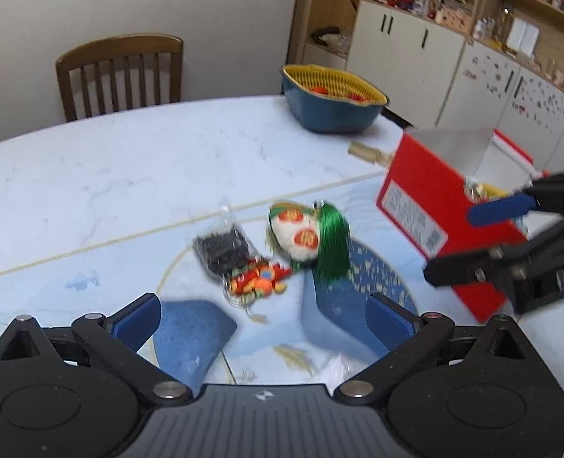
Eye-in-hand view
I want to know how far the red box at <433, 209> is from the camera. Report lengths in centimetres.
Around 32.6 cm.

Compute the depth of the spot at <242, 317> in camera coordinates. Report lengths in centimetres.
Roughly 26.4 cm from the viewpoint.

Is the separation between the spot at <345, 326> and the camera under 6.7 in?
nope

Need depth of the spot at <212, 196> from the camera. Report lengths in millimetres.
Depth: 369 mm.

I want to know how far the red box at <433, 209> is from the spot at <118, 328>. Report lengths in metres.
Close to 0.328 m.

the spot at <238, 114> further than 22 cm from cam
yep

